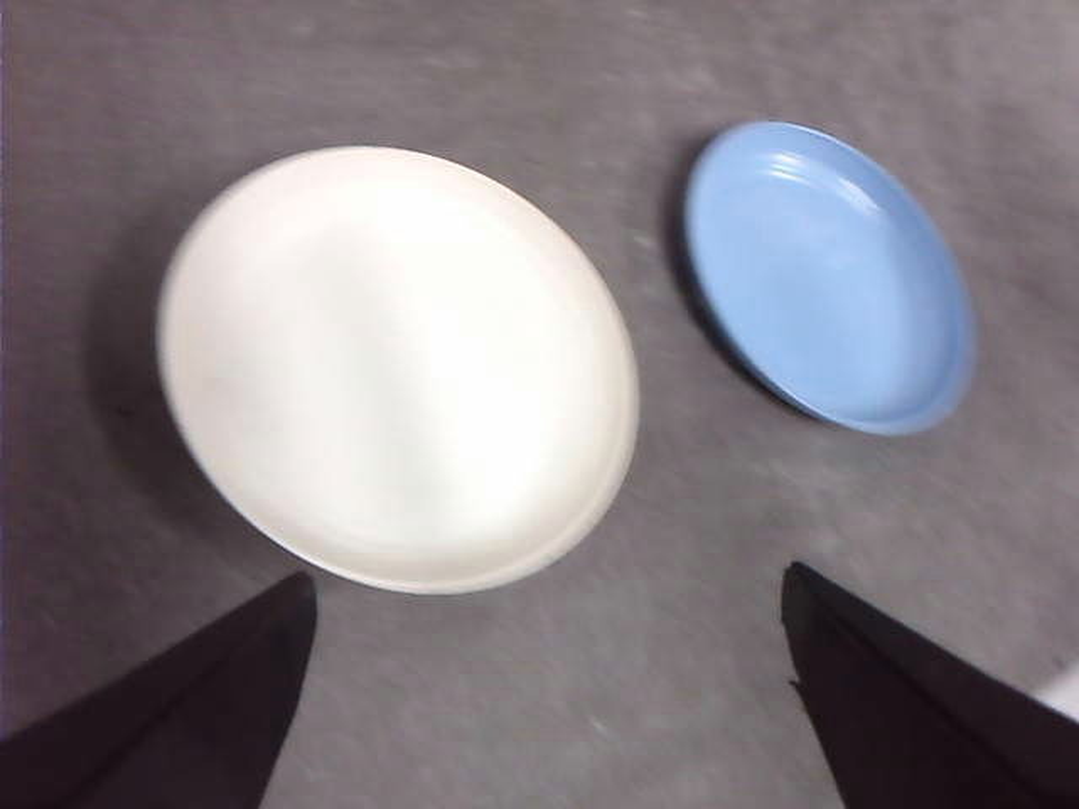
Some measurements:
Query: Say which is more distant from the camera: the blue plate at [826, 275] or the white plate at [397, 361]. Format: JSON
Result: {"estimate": "blue plate"}
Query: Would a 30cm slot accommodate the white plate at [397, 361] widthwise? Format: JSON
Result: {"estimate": true}
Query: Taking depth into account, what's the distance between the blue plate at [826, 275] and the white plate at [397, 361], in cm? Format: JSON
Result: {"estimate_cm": 28.6}
